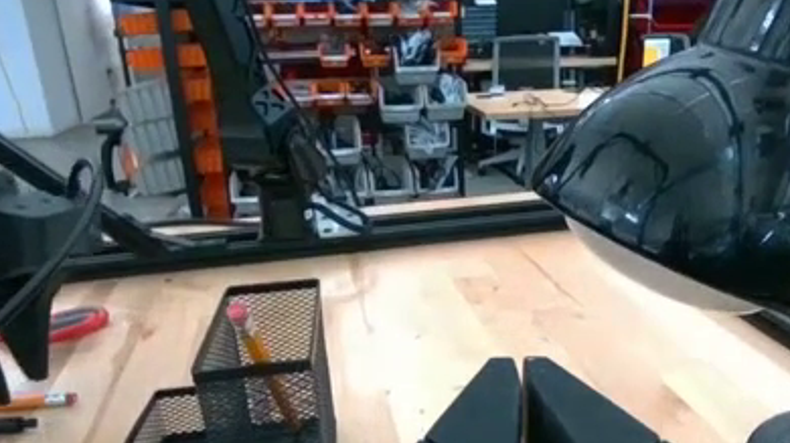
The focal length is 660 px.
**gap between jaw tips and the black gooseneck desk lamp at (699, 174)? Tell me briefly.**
The distance separating the black gooseneck desk lamp at (699, 174) from the fingertips is 14.6 cm.

